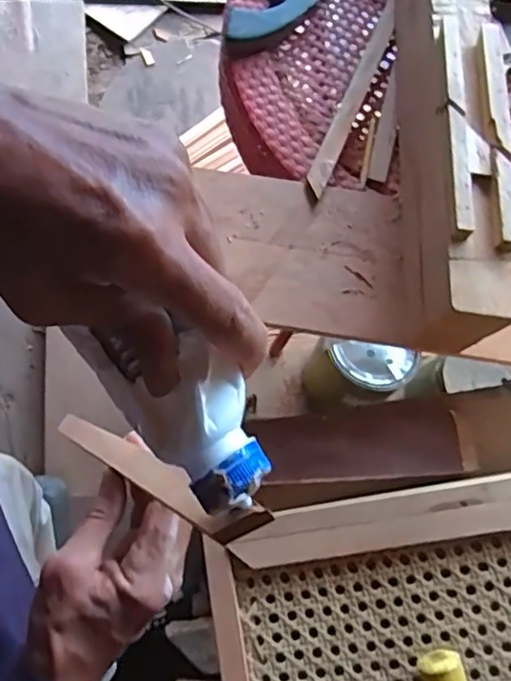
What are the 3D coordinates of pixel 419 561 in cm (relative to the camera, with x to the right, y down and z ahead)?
(12.6, 16.8, 52.3)

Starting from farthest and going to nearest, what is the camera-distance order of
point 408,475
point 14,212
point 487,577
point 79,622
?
point 408,475 → point 487,577 → point 79,622 → point 14,212

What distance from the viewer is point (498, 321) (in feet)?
1.50

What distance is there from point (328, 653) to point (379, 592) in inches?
2.40

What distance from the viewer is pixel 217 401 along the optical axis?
237 millimetres

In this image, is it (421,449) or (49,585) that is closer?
(49,585)

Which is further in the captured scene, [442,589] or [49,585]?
[442,589]

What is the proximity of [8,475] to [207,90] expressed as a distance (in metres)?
1.06

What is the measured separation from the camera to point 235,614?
1.733ft

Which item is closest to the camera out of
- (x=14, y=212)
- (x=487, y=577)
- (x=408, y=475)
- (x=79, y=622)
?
(x=14, y=212)

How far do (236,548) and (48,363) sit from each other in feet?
2.90

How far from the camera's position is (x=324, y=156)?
57.0 cm

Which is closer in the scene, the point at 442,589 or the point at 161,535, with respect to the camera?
the point at 161,535

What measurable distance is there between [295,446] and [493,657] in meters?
0.20

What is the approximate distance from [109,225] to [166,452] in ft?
0.33

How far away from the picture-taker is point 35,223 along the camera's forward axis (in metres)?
0.19

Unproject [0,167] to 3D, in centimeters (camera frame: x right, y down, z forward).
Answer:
(-8.6, -5.8, 18.3)

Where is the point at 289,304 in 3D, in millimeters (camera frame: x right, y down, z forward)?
(29, -36, 535)

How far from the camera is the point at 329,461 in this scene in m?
0.57

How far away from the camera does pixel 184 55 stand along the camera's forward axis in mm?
1382

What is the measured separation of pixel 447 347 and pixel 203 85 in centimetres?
111.4

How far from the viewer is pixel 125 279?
0.648 feet

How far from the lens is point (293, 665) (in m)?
0.52
